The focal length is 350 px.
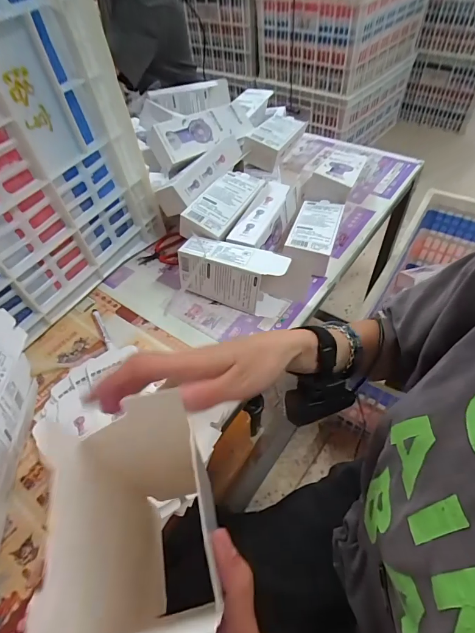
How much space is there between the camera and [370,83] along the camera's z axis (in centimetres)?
185.7

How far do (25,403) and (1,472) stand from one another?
93mm

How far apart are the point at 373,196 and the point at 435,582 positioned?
71.2 centimetres

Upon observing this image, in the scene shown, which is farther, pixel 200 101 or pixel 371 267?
pixel 371 267

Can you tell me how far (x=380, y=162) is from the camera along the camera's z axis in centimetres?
83.9

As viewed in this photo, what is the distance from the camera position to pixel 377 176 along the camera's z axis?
80.7 cm

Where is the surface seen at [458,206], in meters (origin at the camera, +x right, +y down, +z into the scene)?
(0.765, -0.383, 1.217)

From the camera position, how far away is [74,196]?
55.1 cm

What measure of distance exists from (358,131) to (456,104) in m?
0.64

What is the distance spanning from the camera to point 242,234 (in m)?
0.60

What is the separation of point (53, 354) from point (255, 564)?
0.43 metres

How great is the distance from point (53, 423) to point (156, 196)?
0.43 meters

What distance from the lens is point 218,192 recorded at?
0.64m

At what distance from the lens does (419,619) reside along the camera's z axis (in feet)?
0.85

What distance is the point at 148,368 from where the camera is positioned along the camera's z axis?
0.26 metres

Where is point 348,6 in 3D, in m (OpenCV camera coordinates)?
(0.499, -1.389, 1.576)

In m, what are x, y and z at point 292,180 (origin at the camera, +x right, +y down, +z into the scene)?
(0.130, -0.324, 0.835)

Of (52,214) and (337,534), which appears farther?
(52,214)

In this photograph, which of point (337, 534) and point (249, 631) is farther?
point (337, 534)

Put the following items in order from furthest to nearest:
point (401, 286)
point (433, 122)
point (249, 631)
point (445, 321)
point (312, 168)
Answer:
1. point (433, 122)
2. point (401, 286)
3. point (312, 168)
4. point (445, 321)
5. point (249, 631)

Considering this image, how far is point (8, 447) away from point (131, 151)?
1.606ft

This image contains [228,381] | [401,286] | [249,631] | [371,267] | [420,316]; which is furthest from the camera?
[371,267]

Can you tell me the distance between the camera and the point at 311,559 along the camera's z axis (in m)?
0.46
